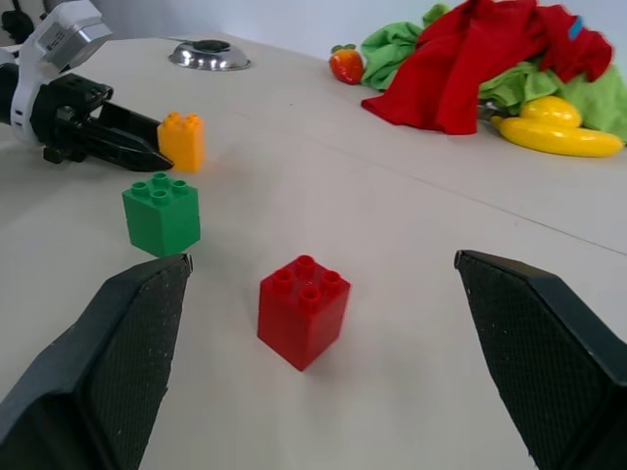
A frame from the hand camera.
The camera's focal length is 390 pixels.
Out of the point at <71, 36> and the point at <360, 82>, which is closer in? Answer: The point at <71, 36>.
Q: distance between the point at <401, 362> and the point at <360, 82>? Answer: Around 555mm.
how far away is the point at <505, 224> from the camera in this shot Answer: Around 317mm.
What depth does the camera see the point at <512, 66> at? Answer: Around 500mm.
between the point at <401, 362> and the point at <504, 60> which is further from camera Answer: The point at <504, 60>.
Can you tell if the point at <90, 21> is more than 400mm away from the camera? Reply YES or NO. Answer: NO.
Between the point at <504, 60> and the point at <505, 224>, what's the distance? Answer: Around 289mm.
